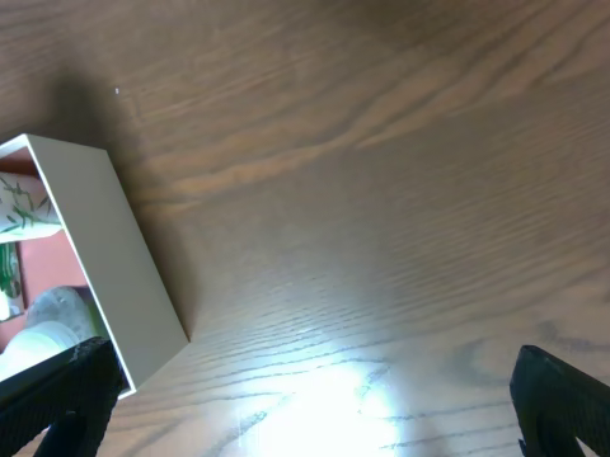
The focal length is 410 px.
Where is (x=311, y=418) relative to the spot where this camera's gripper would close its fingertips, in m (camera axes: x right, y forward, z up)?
(0.006, 0.263, -0.131)

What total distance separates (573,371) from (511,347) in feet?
0.96

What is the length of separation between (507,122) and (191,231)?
0.28 metres

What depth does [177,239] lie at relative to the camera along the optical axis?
0.36m

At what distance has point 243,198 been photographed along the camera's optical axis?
0.35m

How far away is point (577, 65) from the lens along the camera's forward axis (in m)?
0.32

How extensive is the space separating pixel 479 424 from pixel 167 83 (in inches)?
15.47

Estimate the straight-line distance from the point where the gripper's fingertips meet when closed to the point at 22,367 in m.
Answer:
0.22

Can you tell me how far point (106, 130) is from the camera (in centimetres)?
36.5

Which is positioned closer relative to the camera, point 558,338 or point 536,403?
point 536,403

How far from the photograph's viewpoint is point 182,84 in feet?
1.16

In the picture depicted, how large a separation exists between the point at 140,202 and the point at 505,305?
322 mm

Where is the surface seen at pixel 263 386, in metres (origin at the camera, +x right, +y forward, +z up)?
(-0.036, 0.362, -0.139)

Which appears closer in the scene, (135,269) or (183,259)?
(135,269)

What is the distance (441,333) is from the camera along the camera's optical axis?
34.0cm

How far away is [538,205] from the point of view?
32.5cm

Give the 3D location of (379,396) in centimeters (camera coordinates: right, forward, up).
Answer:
(6.3, 35.0, -14.3)

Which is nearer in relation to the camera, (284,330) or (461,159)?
(461,159)

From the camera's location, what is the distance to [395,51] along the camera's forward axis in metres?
0.33

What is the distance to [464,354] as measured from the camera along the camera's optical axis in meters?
0.34

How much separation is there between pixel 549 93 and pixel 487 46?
2.41 inches

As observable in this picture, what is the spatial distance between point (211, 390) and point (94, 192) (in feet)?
0.64

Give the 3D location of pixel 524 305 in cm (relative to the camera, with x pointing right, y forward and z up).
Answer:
(17.8, 33.1, -6.2)

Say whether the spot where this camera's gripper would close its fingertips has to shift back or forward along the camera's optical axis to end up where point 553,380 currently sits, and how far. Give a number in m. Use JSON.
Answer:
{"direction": "back", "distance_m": 0.018}

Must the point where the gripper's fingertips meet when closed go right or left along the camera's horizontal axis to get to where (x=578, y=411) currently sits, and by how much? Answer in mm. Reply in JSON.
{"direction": "right", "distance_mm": 46}
